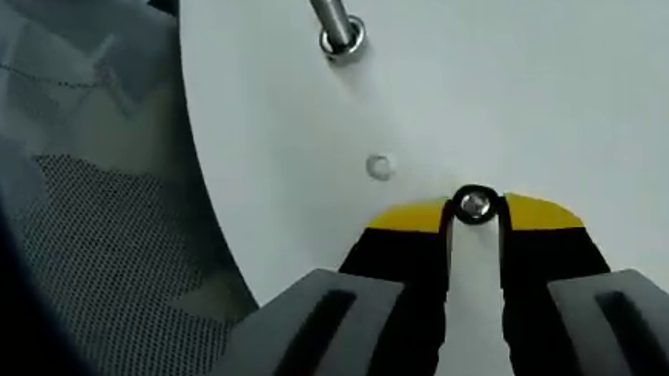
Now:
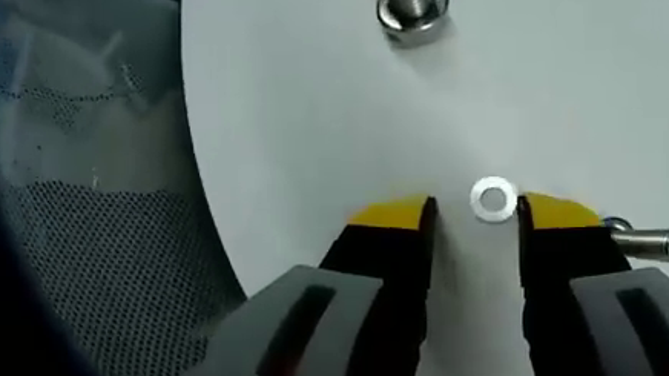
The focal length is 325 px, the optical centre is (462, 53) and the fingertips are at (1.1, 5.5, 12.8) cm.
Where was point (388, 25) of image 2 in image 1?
[327, 49]
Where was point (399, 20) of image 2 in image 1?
[333, 47]
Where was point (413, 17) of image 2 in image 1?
[342, 44]
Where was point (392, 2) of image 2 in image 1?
[328, 35]
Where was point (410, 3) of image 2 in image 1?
[339, 36]
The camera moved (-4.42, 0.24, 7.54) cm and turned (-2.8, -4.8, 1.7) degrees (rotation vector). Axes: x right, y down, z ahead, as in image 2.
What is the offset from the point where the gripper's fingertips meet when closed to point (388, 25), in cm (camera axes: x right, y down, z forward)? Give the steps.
Same point in image 1: (327, 49)
Lens distortion: too large to triangulate
Depth ≈ 15.1 cm
Right of the camera = (x - centre x) * depth / focal length = (388 - 462) * 15.1 / 325 = -3.4 cm
Down from the camera = (y - centre y) * depth / focal length = (25 - 53) * 15.1 / 325 = -1.3 cm
From the fingertips = (right, down, depth) - fingertips = (-3.4, -1.3, 15.1) - (1.1, 5.5, 12.8) = (-4.5, -6.8, 2.3) cm
Would the fingertips close on that exact spot? no
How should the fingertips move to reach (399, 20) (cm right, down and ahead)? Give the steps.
Same point in image 1: (333, 47)
Lens distortion: too large to triangulate
Depth ≈ 15.1 cm
Right of the camera = (x - centre x) * depth / focal length = (399 - 462) * 15.1 / 325 = -2.9 cm
Down from the camera = (y - centre y) * depth / focal length = (20 - 53) * 15.1 / 325 = -1.5 cm
From the fingertips = (right, down, depth) - fingertips = (-2.9, -1.5, 15.1) - (1.1, 5.5, 12.8) = (-4.0, -7.0, 2.3) cm
Would the fingertips close on that exact spot? no
